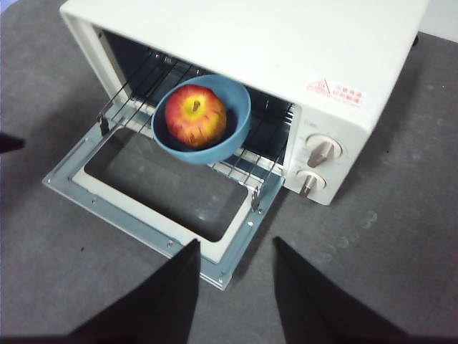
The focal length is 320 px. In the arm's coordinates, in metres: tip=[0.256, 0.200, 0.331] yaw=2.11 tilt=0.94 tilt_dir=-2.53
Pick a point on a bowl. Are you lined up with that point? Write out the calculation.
Bowl: at (232, 137)
Going straight down, the gripper lands at: (257, 334)
Error right in the image ≈ -0.017 m
Error up in the image ≈ 0.173 m
Image right, in the arm's axes = (cos(yaw), sin(yaw)) = (cos(2.11), sin(2.11)) = (-0.513, 0.858)
Image up, in the arm's axes = (-sin(yaw), cos(yaw)) = (-0.858, -0.513)
Move = error right · image right + error up · image up = -0.017 · (-0.513, 0.858) + 0.173 · (-0.858, -0.513) = (-0.140, -0.103) m
Target = tip + move = (0.256, 0.200) + (-0.140, -0.103) = (0.116, 0.097) m
Length of the move = √((-0.140)² + (-0.103)²) = 0.174 m
Lined up (within 0.02 m)? 0.174 ≥ 0.02, so no
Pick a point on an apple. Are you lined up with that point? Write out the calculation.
Apple: at (195, 117)
Going straight down, the gripper lands at: (257, 334)
Error right in the image ≈ -0.058 m
Error up in the image ≈ 0.200 m
Image right, in the arm's axes = (cos(yaw), sin(yaw)) = (cos(2.11), sin(2.11)) = (-0.513, 0.858)
Image up, in the arm's axes = (-sin(yaw), cos(yaw)) = (-0.858, -0.513)
Move = error right · image right + error up · image up = -0.058 · (-0.513, 0.858) + 0.200 · (-0.858, -0.513) = (-0.142, -0.152) m
Target = tip + move = (0.256, 0.200) + (-0.142, -0.152) = (0.114, 0.048) m
Length of the move = √((-0.142)² + (-0.152)²) = 0.208 m
Lined up (within 0.02 m)? 0.208 ≥ 0.02, so no
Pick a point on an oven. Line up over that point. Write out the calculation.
Oven: at (286, 43)
Going straight down, the gripper lands at: (257, 334)
Error right in the image ≈ 0.041 m
Error up in the image ≈ 0.233 m
Image right, in the arm's axes = (cos(yaw), sin(yaw)) = (cos(2.11), sin(2.11)) = (-0.513, 0.858)
Image up, in the arm's axes = (-sin(yaw), cos(yaw)) = (-0.858, -0.513)
Move = error right · image right + error up · image up = 0.041 · (-0.513, 0.858) + 0.233 · (-0.858, -0.513) = (-0.221, -0.084) m
Target = tip + move = (0.256, 0.200) + (-0.221, -0.084) = (0.035, 0.116) m
Length of the move = √((-0.221)² + (-0.084)²) = 0.236 m
Lined up already (within 0.02 m)? 0.236 ≥ 0.02, so no
